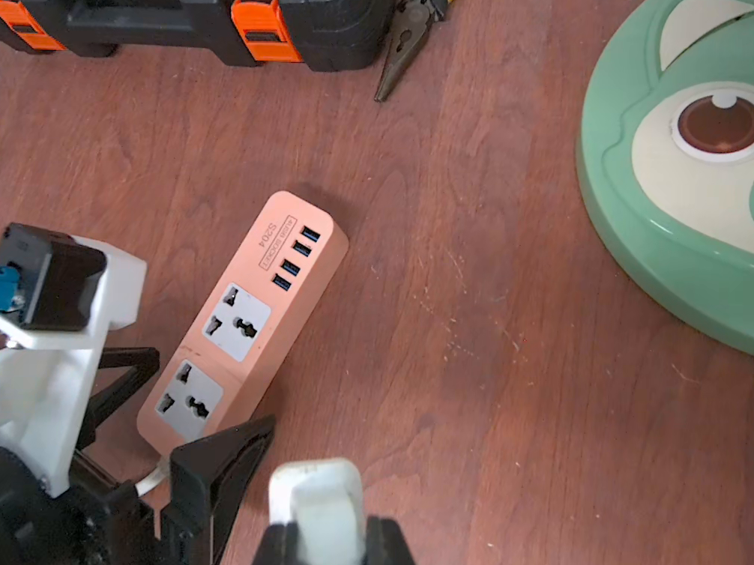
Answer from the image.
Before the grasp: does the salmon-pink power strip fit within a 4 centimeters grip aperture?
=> no
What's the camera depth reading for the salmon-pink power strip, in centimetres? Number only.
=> 29
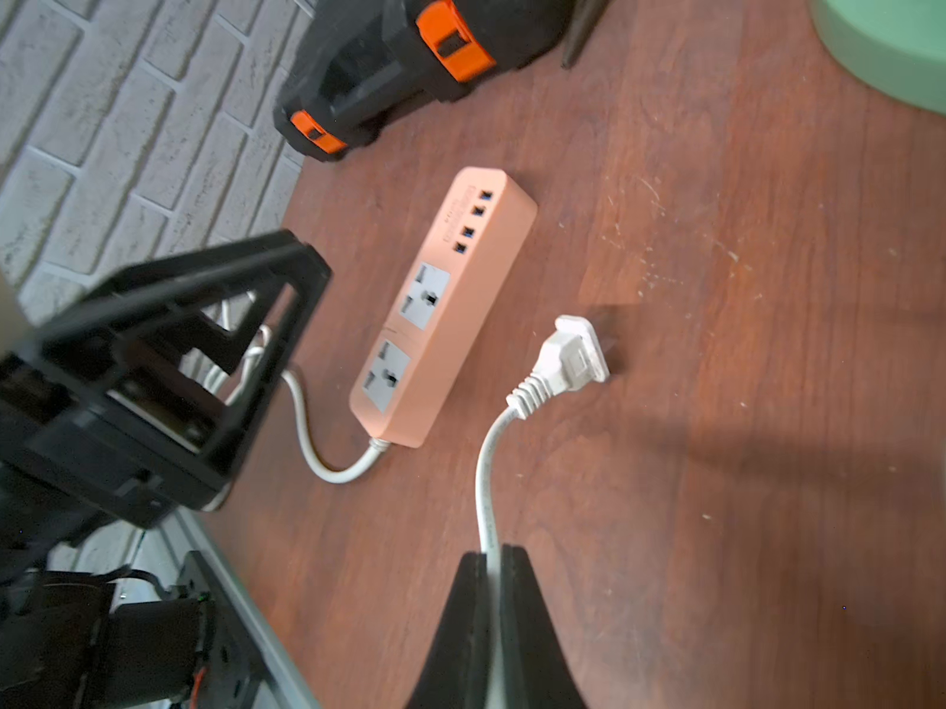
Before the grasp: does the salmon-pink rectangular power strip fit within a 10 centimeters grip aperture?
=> yes
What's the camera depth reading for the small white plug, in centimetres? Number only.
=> 16
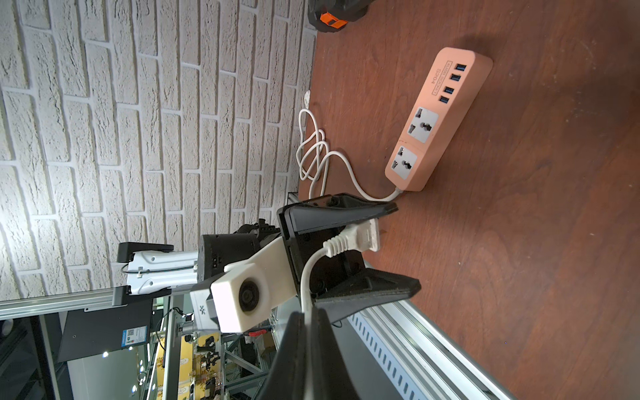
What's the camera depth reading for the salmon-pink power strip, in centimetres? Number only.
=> 24
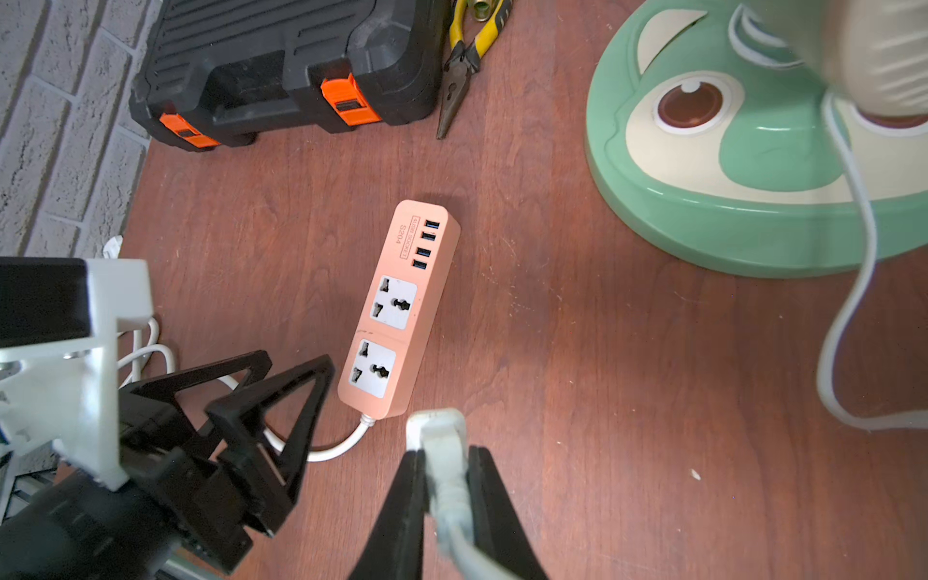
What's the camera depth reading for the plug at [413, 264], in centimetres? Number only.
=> 26
